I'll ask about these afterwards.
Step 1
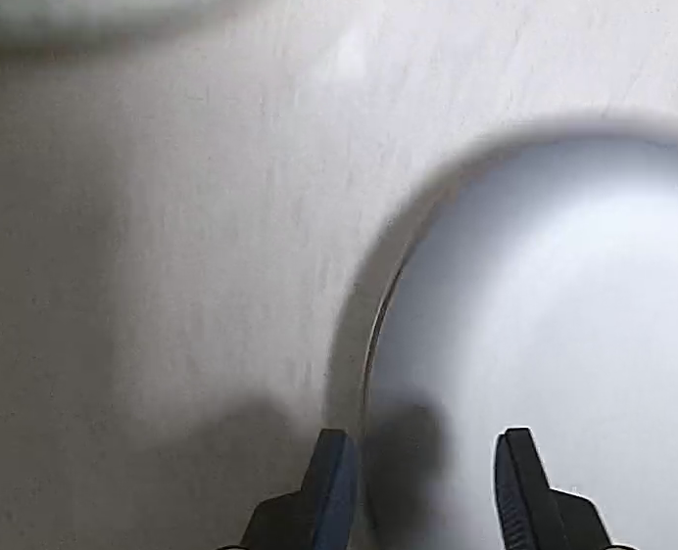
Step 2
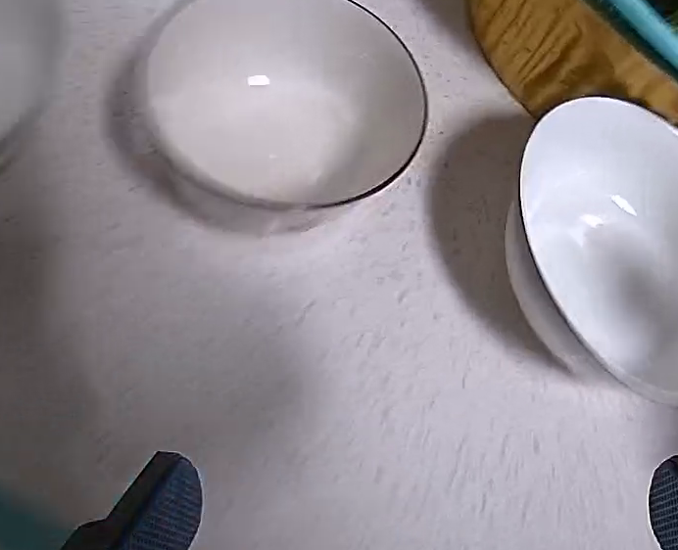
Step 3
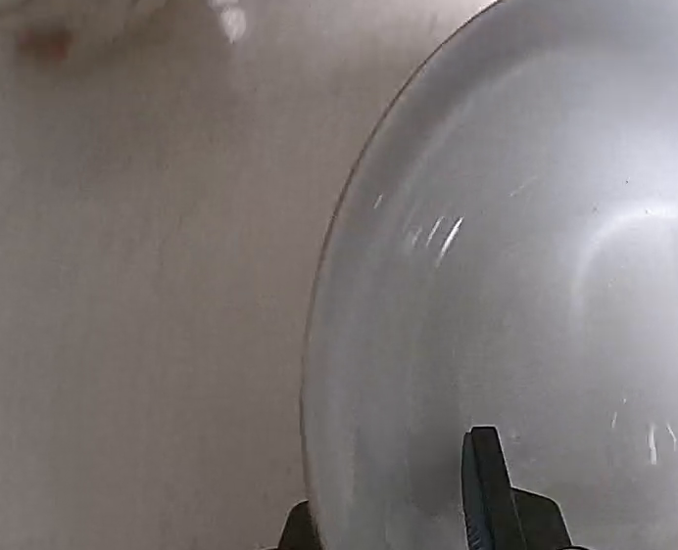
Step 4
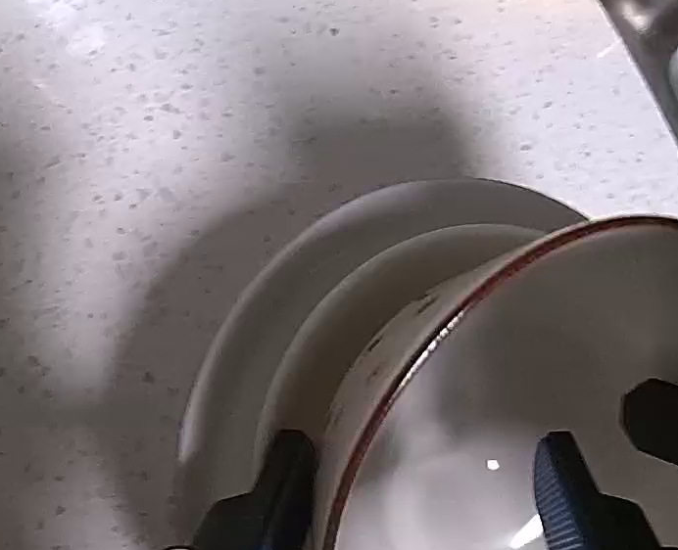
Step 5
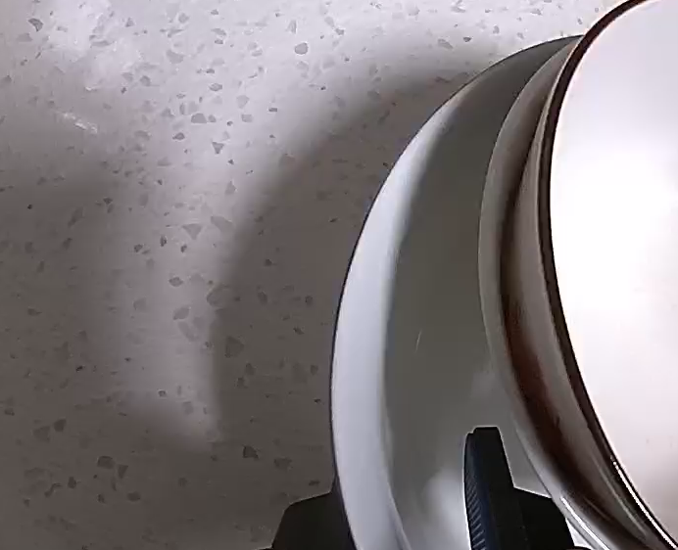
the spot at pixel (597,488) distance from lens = 8.4cm
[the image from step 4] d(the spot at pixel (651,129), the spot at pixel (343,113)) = 16.0cm
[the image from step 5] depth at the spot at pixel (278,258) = 14.8cm
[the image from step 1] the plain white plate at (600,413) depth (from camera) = 13.8cm
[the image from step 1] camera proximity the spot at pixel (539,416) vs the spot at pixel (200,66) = the spot at pixel (539,416)
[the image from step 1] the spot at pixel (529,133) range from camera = 18.3cm
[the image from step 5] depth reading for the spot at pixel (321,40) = 16.4cm
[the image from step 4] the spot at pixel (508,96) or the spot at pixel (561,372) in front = the spot at pixel (561,372)
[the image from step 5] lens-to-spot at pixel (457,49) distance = 17.0cm
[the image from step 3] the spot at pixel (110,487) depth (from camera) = 15.9cm
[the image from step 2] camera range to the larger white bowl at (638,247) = 33.2cm
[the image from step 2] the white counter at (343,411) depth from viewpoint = 25.2cm
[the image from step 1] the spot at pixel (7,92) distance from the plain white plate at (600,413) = 19.3cm
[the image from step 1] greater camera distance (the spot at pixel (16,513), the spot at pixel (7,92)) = the spot at pixel (7,92)
